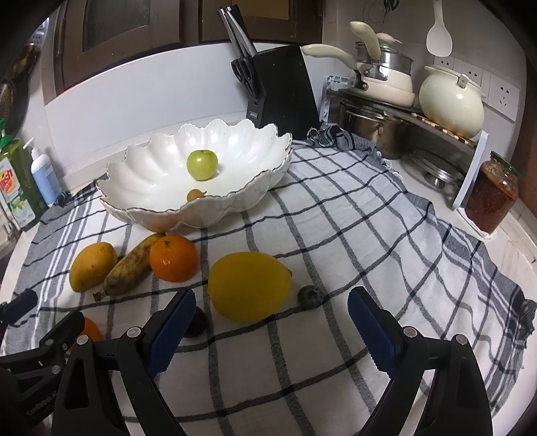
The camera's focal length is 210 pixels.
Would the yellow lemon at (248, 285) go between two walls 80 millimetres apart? yes
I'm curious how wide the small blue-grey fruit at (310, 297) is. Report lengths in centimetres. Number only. 2.3
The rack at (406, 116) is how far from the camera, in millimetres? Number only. 290
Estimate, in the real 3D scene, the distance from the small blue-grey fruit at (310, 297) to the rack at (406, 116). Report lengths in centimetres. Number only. 37.8
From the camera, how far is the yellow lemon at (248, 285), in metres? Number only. 0.135
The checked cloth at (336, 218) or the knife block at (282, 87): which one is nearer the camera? checked cloth
